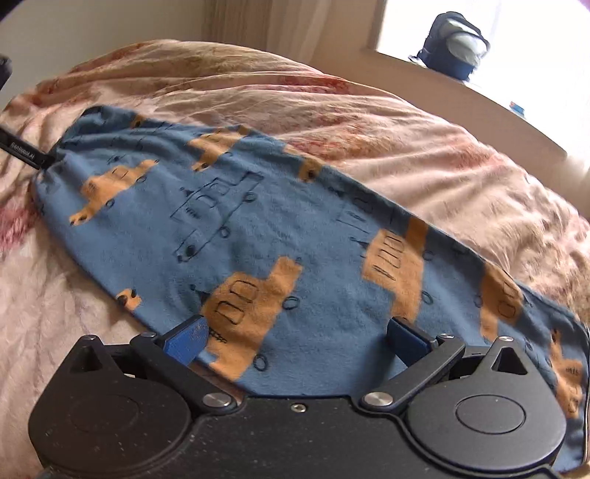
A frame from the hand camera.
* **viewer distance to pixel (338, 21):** 118 centimetres
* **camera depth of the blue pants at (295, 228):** 19 centimetres
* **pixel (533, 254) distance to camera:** 21 centimetres
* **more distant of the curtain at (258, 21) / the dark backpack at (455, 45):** the curtain
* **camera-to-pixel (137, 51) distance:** 43 centimetres
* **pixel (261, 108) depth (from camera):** 31 centimetres
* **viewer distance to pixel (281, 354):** 13 centimetres
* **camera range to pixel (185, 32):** 144 centimetres
